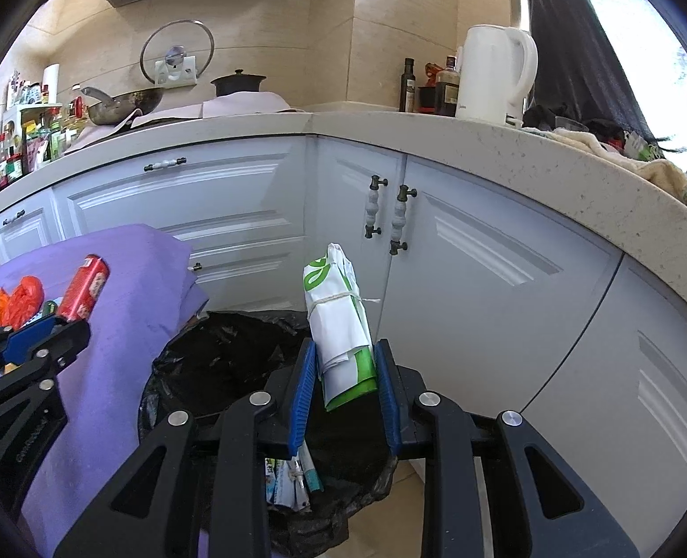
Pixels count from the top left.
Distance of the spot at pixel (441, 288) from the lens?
Approximately 38.8 cm
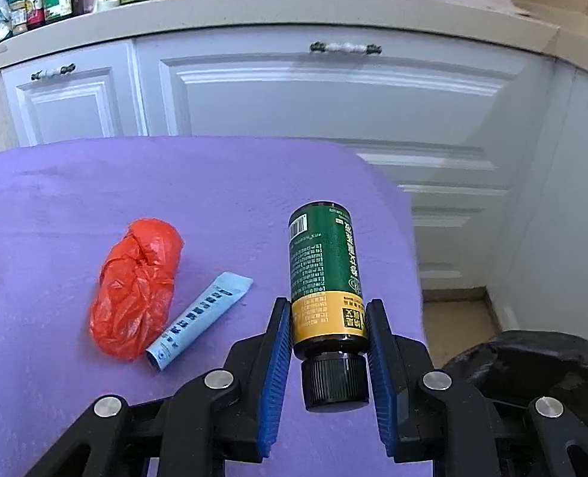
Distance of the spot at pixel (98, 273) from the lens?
Approximately 24.8 cm
